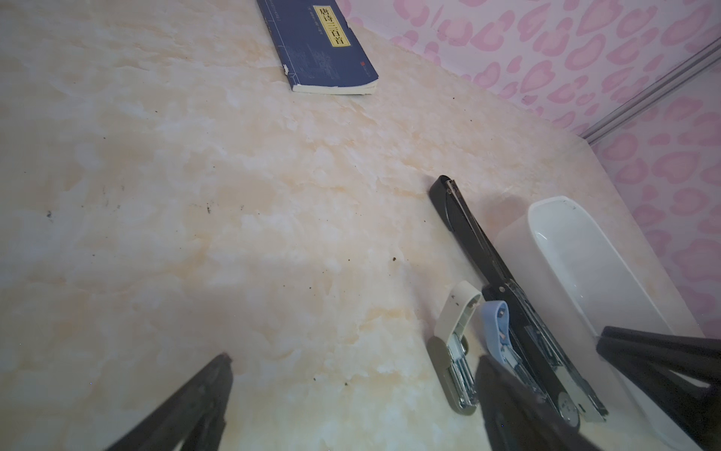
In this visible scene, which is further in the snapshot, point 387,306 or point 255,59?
point 255,59

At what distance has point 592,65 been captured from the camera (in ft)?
1.929

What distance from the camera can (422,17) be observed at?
499 mm

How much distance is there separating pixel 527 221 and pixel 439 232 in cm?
9.7

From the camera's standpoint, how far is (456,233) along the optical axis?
316mm

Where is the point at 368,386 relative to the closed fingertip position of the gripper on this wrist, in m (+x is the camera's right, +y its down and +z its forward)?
(0.015, 0.072, 0.110)

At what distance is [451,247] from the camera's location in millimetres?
313

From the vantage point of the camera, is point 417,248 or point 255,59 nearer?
point 417,248

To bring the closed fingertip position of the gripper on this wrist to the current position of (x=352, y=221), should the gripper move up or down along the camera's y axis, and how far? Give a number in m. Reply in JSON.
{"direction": "up", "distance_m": 0.054}

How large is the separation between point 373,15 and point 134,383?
1.999 ft

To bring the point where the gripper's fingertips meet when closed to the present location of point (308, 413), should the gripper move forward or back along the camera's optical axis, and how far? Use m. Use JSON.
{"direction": "forward", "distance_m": 0.087}

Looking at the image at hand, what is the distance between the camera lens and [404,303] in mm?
251

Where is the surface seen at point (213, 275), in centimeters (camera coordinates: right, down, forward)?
(-10.6, 3.6, 19.5)

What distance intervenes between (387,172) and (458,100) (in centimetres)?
29.7

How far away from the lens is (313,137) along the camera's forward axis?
0.301m

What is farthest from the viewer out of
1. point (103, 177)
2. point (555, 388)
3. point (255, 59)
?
point (255, 59)

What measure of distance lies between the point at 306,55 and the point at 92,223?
0.302 m

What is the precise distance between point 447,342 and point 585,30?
0.698 metres

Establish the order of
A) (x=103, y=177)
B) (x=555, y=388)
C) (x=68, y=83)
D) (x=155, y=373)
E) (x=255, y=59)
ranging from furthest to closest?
(x=255, y=59)
(x=555, y=388)
(x=68, y=83)
(x=103, y=177)
(x=155, y=373)

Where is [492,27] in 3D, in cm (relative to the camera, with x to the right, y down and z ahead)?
(29.1, -38.0, 51.8)

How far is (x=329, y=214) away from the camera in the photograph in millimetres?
262

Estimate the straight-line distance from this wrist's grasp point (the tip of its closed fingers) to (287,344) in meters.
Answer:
0.117

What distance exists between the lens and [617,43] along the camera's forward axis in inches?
21.62

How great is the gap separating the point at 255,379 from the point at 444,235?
0.249 m

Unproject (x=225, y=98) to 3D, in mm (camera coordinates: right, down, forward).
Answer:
(-136, -129, 275)

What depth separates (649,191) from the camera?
2.060ft

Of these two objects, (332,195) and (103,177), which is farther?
(332,195)
